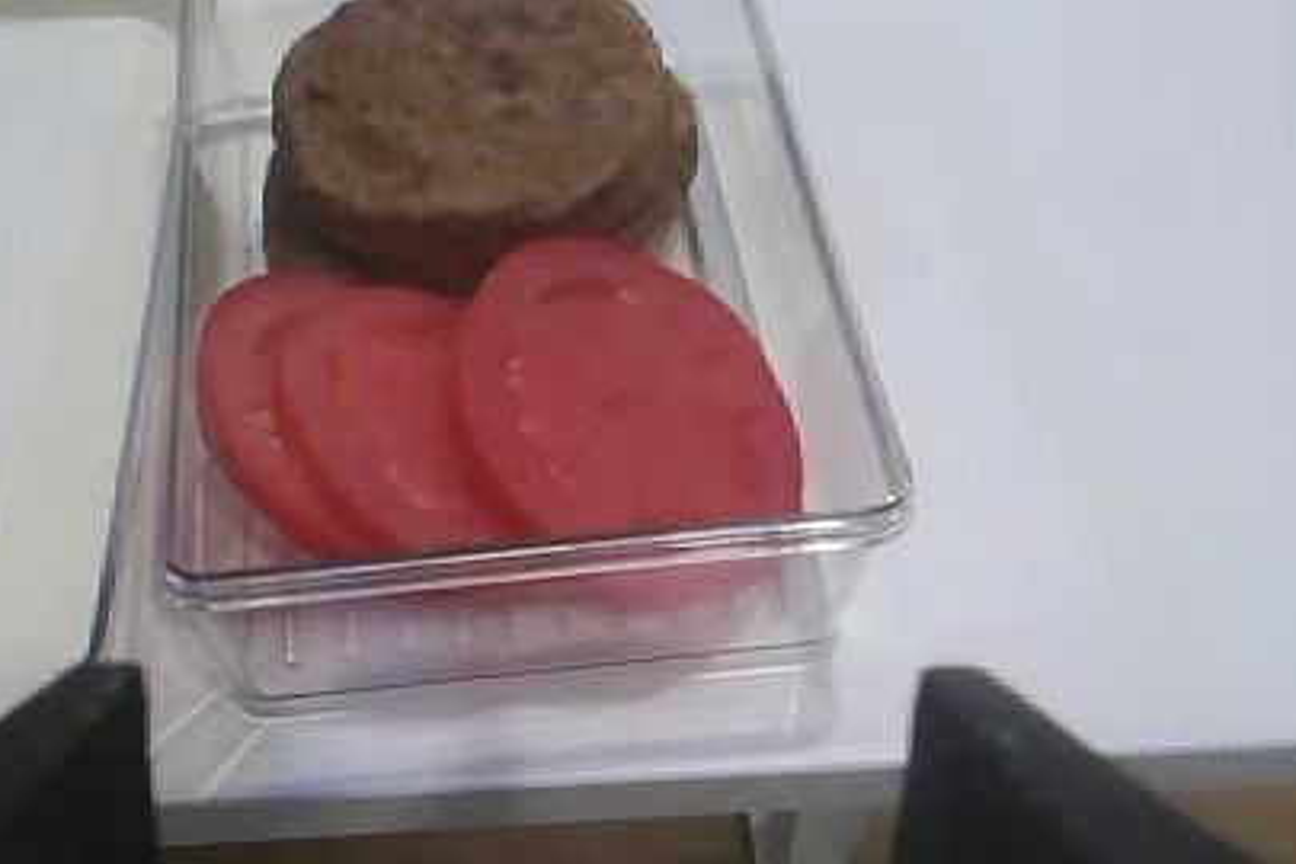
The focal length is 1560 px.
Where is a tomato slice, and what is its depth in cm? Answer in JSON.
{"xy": [366, 379], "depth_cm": 30.4}
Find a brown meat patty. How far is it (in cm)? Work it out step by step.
Position in the image: (472, 110)
Edges: (281, 190), (658, 45)
Span in pixels = sqrt((658 - 281)^2 + (190 - 45)^2) = 404 px
Real span ≈ 9.1 cm
Depth = focal length * real span / span in pixels = 1560 * 9.1 / 404 = 35.1 cm
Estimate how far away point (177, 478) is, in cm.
29.0
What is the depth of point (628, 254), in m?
0.328
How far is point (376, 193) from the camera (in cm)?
32.7
